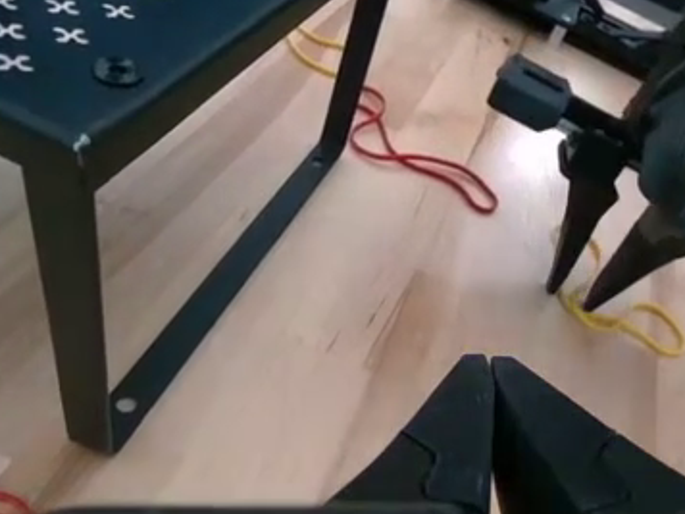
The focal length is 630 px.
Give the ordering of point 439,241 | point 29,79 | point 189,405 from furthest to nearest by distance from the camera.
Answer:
point 439,241 > point 189,405 > point 29,79

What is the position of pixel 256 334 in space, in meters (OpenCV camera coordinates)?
(-0.035, 0.033, 0.269)

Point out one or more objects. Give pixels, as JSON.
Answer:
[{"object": "yellow band", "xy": [626, 326]}]

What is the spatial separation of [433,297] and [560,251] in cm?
7.3

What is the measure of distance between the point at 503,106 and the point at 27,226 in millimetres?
209

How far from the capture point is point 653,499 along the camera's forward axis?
5.4 centimetres

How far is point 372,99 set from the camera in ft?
1.36

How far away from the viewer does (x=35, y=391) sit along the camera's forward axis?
9.11 inches

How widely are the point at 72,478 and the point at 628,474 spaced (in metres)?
0.20

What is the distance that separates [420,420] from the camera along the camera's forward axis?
7.7cm

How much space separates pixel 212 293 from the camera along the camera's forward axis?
277 mm

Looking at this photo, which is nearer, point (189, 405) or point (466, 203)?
point (189, 405)

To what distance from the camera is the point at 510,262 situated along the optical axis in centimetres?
34.1

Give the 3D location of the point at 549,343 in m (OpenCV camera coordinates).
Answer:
(0.106, 0.044, 0.305)

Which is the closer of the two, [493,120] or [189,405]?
[189,405]

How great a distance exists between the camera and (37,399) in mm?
229

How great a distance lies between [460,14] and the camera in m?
0.55

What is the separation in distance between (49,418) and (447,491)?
0.659 ft
